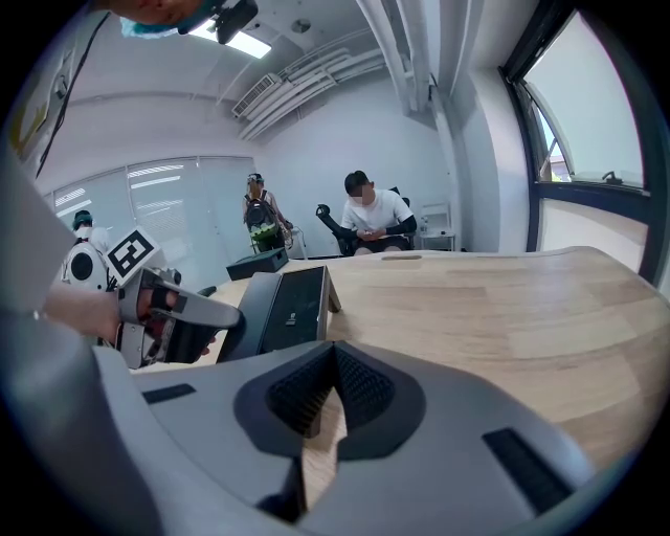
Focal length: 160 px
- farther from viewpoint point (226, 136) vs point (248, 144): point (248, 144)
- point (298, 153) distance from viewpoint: 7.6 feet
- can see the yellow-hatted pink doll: NO
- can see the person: YES
